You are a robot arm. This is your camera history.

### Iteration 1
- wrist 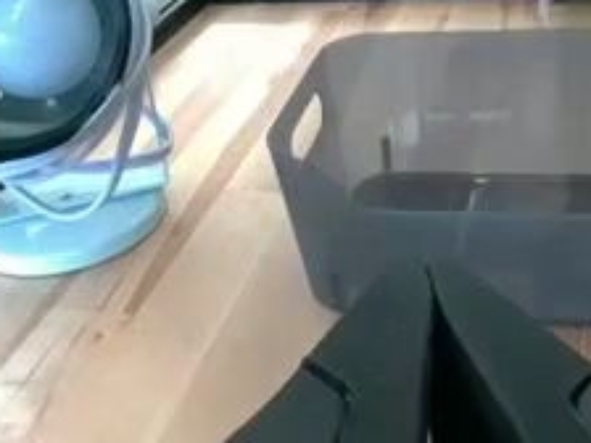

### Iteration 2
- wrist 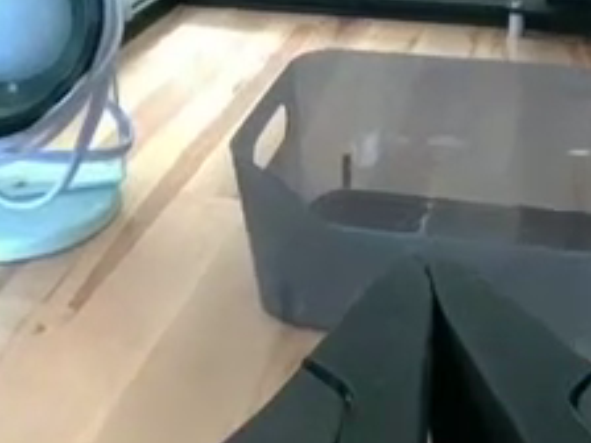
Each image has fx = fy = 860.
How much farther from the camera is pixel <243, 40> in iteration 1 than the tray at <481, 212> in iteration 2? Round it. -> 10in
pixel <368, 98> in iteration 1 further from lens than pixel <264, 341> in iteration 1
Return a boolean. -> true

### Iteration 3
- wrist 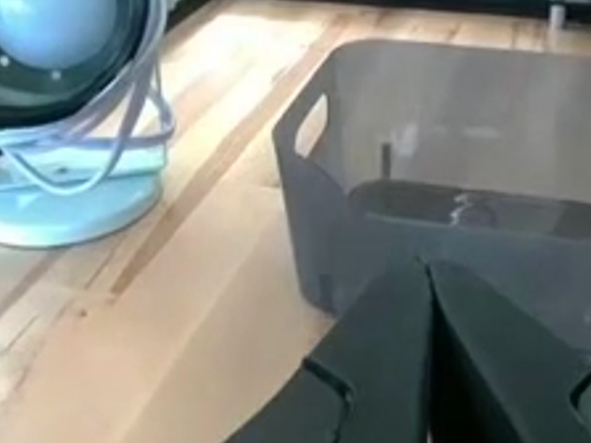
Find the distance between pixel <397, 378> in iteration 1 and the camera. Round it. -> around 3in
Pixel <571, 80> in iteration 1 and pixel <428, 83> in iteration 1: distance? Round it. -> around 3in

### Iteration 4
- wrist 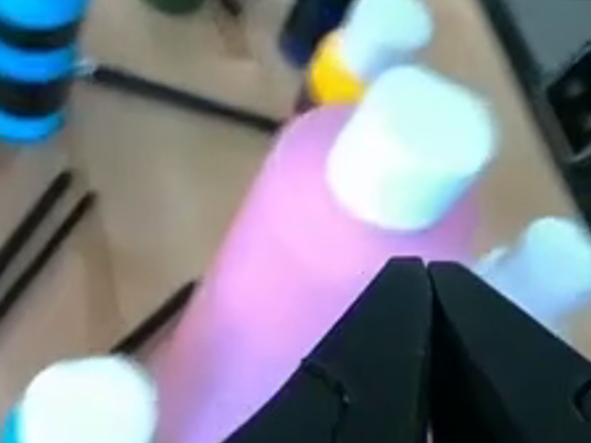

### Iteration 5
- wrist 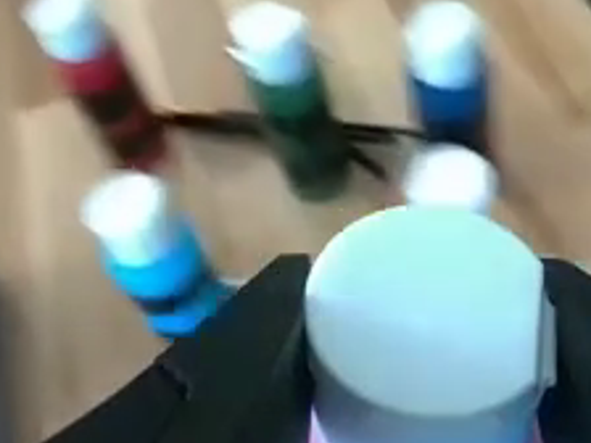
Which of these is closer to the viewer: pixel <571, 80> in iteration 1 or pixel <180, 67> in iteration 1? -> pixel <571, 80> in iteration 1
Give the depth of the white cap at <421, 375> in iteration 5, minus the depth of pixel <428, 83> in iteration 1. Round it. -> -14in
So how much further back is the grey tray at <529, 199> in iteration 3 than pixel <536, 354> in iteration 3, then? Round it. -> around 15in
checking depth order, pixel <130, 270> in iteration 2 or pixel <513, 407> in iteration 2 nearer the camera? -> pixel <513, 407> in iteration 2
